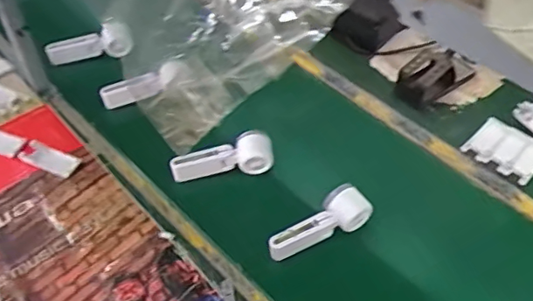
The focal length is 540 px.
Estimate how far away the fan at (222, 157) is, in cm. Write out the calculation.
Endpoints: (170, 160), (272, 151)
Actual span: about 17.6 cm
Span in the image = sqrt((272 - 170)^2 + (160 - 151)^2) = 102 px
Depth = focal length * actual span / span in the image = 540 * 17.6 / 102 = 93.2 cm
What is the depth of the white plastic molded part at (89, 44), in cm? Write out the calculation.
Endpoints: (45, 53), (131, 36)
Actual span: about 18.1 cm
Span in the image = sqrt((131 - 45)^2 + (53 - 36)^2) = 88 px
Depth = focal length * actual span / span in the image = 540 * 18.1 / 88 = 111.1 cm
